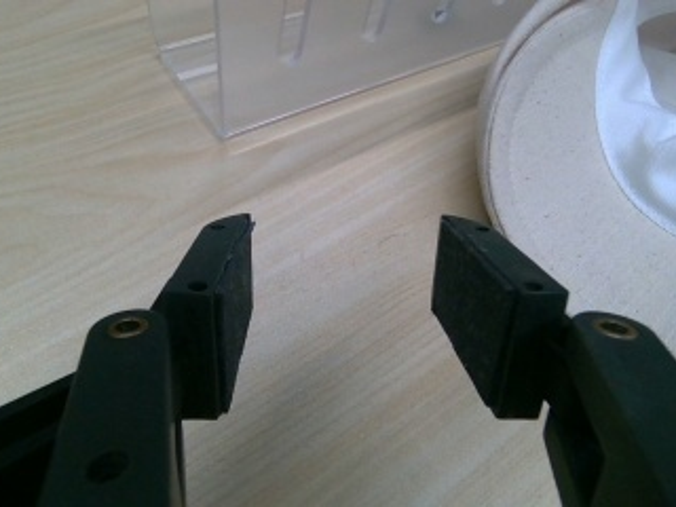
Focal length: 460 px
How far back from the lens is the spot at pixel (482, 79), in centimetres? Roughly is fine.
23 centimetres
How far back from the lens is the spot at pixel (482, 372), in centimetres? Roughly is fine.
9 centimetres
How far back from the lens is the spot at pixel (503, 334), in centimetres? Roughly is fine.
8 centimetres
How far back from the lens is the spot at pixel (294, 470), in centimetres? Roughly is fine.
12 centimetres
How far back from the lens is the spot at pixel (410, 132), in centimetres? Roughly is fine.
20 centimetres
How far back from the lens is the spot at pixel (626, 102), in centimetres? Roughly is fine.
18 centimetres
